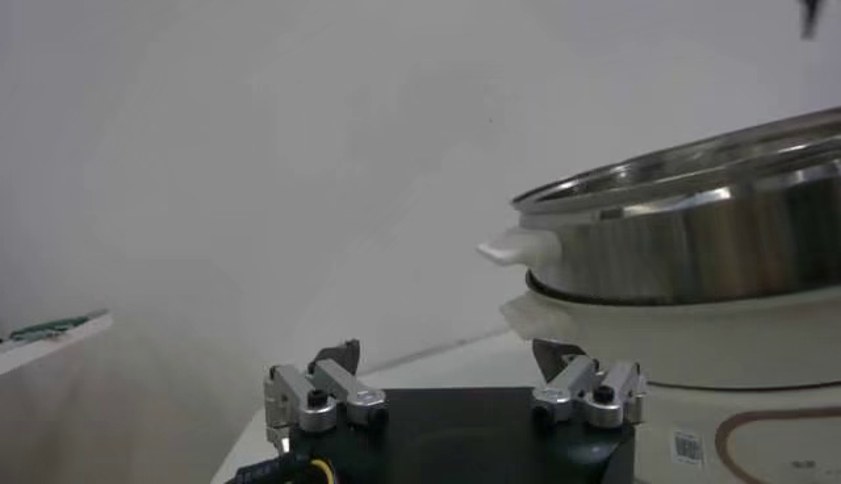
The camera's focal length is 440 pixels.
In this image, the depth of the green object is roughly 47.2 cm.
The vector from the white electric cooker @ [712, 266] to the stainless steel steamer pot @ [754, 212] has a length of 3.4 cm.
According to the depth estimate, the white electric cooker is 23.7 cm from the camera.
